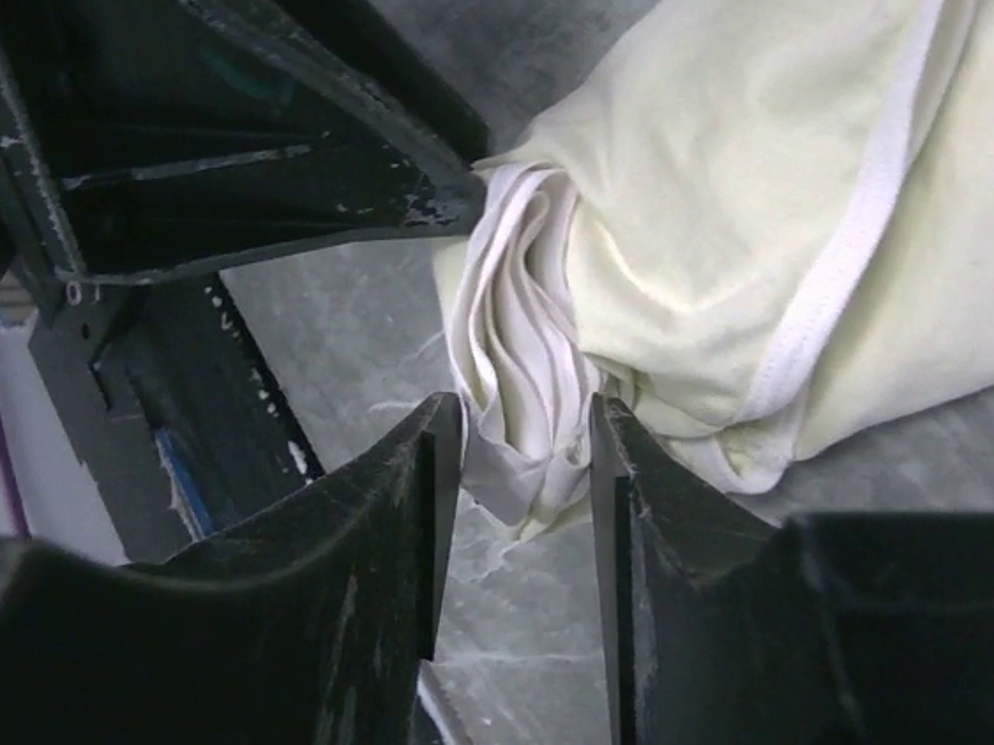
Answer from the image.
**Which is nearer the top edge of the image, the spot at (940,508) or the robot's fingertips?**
The robot's fingertips.

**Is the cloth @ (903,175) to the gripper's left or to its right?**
Right.

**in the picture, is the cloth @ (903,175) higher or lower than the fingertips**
Higher.

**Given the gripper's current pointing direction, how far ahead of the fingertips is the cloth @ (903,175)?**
14mm.

